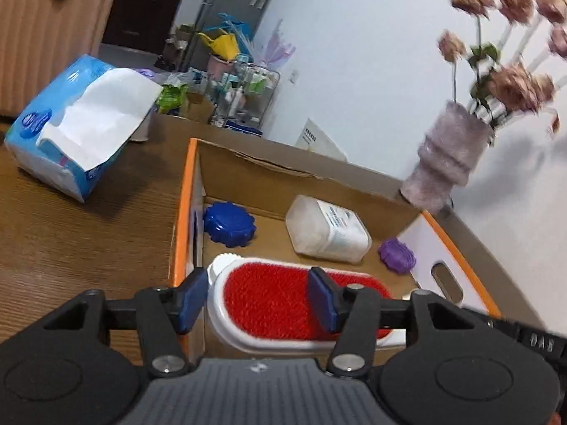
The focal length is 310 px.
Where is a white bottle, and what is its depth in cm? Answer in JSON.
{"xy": [325, 230], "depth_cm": 30.1}
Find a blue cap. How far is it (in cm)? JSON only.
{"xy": [230, 222], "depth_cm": 29.0}
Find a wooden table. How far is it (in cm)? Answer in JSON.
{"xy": [35, 245], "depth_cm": 19.5}
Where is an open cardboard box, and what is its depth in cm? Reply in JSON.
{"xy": [189, 187], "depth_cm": 21.7}
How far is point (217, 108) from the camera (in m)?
2.140
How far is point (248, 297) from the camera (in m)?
0.140
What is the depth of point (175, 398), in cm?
4.7
